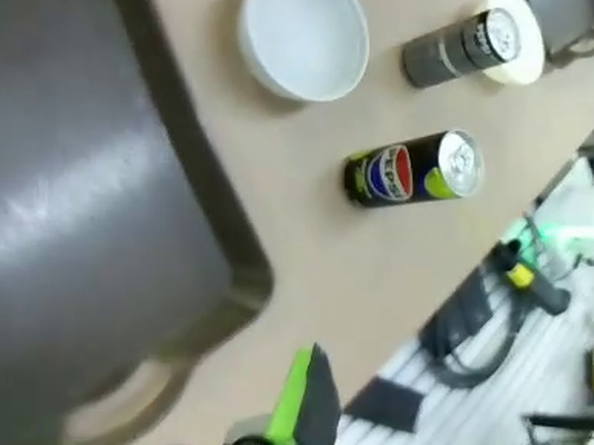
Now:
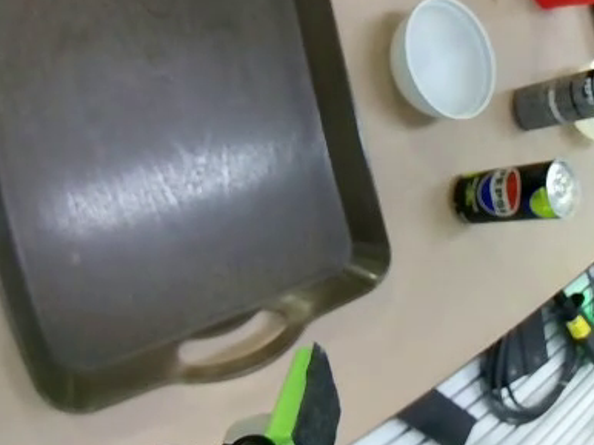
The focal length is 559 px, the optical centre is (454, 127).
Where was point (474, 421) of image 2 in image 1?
[422, 395]
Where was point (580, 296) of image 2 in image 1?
[517, 242]
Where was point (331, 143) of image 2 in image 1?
[183, 159]
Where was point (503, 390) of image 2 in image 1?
[448, 357]
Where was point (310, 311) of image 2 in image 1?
[193, 355]
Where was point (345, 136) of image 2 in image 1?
[195, 149]
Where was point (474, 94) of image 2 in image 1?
[346, 68]
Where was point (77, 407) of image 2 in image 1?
out of view
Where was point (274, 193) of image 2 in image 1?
[128, 231]
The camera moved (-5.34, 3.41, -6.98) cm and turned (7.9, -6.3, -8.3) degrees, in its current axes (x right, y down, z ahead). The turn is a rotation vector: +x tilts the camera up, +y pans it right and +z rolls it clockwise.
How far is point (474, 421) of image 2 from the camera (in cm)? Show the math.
Same point in image 1: (422, 395)
Lens distortion: too large to triangulate
Estimated depth: about 67.8 cm
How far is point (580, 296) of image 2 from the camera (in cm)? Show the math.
Same point in image 1: (517, 242)
Lens distortion: too large to triangulate
Estimated depth: about 87.0 cm
